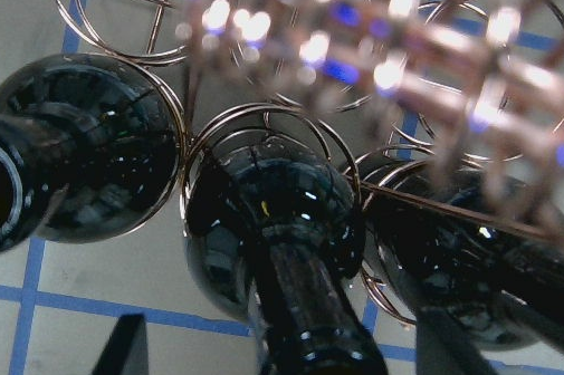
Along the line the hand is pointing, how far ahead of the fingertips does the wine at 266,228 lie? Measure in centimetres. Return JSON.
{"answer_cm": 1.7}
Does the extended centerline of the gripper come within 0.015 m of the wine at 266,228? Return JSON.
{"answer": false}
